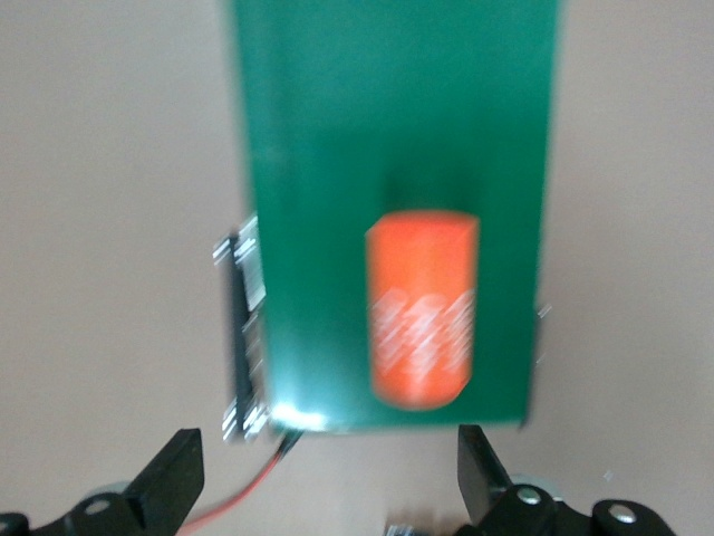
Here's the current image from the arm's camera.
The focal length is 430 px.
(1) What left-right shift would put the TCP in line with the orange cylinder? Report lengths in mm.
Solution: Right: 36 mm
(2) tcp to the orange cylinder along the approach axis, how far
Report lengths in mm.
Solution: Around 24 mm
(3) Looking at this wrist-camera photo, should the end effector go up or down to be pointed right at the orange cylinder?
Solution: Up
